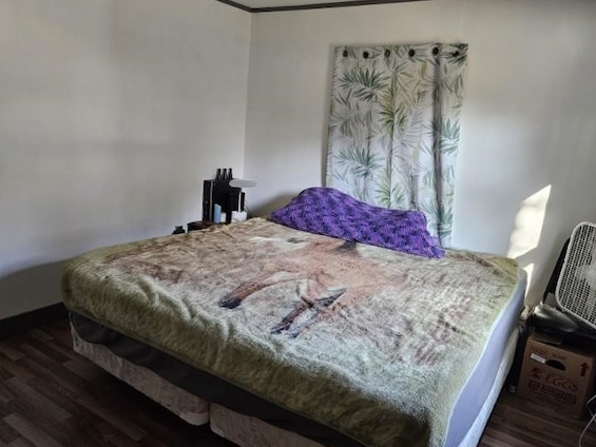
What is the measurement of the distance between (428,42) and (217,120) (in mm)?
1765

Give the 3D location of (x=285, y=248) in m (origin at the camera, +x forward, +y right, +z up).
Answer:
(2.80, -0.08, -0.15)

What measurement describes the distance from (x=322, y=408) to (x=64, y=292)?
4.67ft

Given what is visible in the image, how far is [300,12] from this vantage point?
3.67 m

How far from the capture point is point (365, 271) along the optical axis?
248 cm

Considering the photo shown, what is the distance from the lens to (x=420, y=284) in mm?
2338

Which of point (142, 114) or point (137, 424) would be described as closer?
point (137, 424)

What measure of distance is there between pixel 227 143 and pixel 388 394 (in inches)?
118

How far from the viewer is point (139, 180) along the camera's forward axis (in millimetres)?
3264

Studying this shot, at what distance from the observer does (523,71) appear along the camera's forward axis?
9.37 feet

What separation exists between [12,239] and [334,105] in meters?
2.40

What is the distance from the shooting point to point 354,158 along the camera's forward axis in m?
3.48

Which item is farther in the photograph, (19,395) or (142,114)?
(142,114)

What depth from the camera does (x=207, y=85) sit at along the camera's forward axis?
3.65 m

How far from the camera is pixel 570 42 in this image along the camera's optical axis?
2.70 meters

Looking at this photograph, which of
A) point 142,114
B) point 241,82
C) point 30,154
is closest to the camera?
point 30,154

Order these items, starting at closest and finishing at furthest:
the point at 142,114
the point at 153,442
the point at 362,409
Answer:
the point at 362,409
the point at 153,442
the point at 142,114

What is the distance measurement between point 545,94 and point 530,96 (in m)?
0.09

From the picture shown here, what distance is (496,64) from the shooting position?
2942 mm

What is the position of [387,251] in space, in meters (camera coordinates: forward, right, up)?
(2.92, 0.58, -0.18)

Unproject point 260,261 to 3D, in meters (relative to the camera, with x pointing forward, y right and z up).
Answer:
(2.48, -0.21, -0.21)

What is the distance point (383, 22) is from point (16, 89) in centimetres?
246
